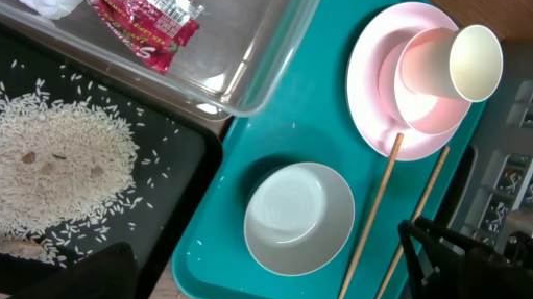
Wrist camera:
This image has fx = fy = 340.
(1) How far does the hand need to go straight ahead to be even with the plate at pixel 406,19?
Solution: ~34.7cm
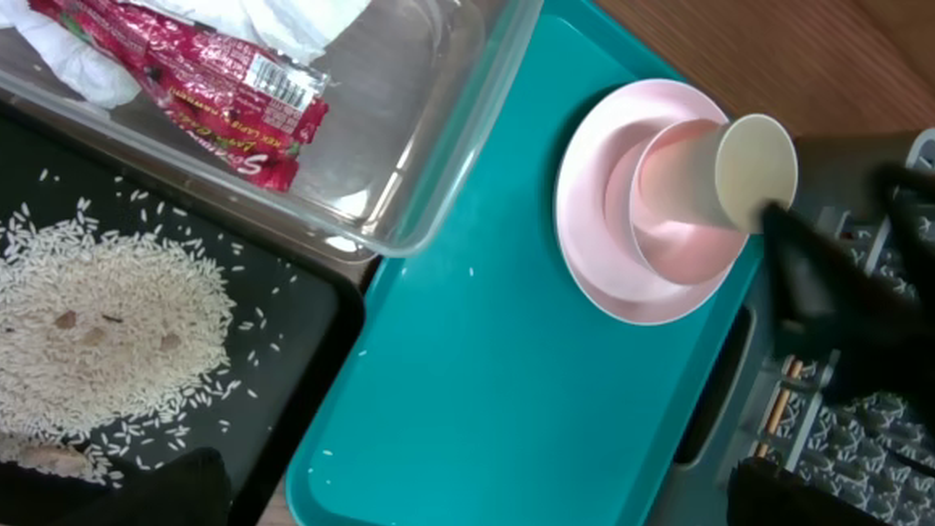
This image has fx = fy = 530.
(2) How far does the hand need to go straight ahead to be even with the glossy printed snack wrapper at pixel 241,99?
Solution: ~21.6cm
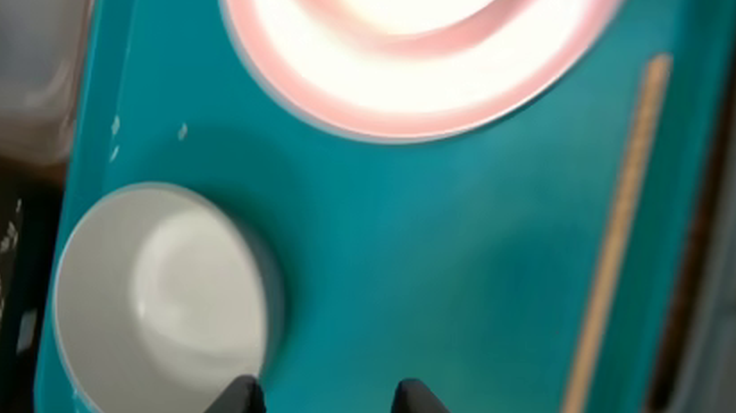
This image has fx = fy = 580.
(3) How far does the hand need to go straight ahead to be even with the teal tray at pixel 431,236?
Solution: ~16.4cm
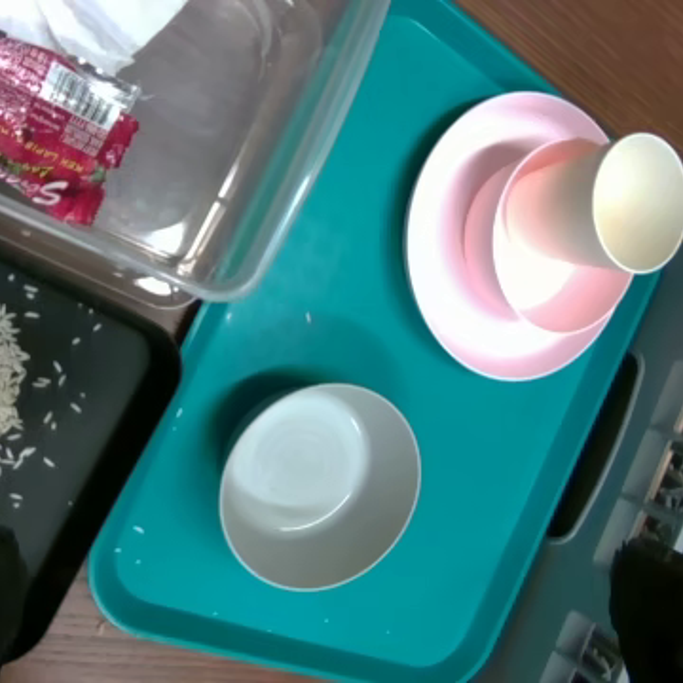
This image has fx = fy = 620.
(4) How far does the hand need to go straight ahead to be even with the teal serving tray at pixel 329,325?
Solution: ~27.5cm
